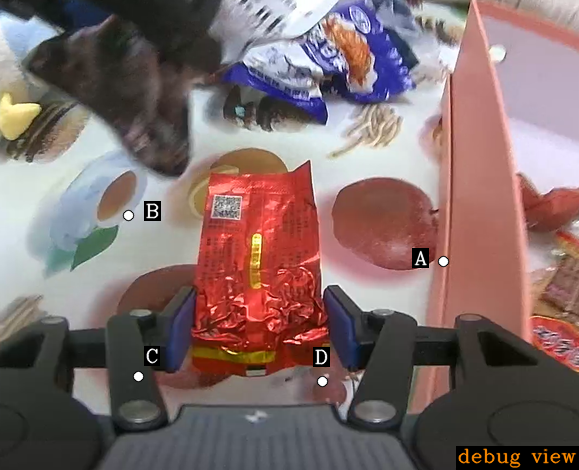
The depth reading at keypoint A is 0.23 metres.
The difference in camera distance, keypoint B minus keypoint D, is 0.06 metres.
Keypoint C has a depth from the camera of 0.07 metres.
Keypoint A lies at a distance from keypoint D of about 0.10 metres.
